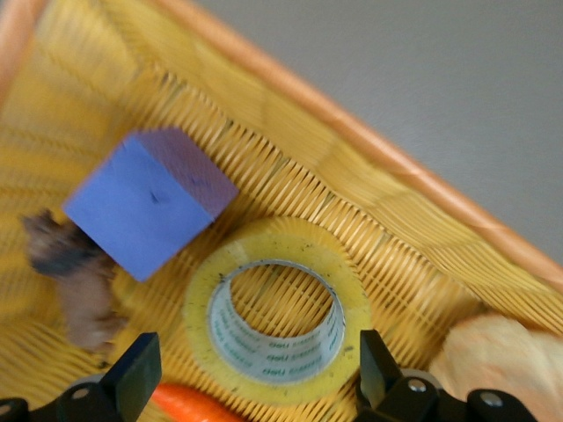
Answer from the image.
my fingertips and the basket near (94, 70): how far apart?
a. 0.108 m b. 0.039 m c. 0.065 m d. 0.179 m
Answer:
d
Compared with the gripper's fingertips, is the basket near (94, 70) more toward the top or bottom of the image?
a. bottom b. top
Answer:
b
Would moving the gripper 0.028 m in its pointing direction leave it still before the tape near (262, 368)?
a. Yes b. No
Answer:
a
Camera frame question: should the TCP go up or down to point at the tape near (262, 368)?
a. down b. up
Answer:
a
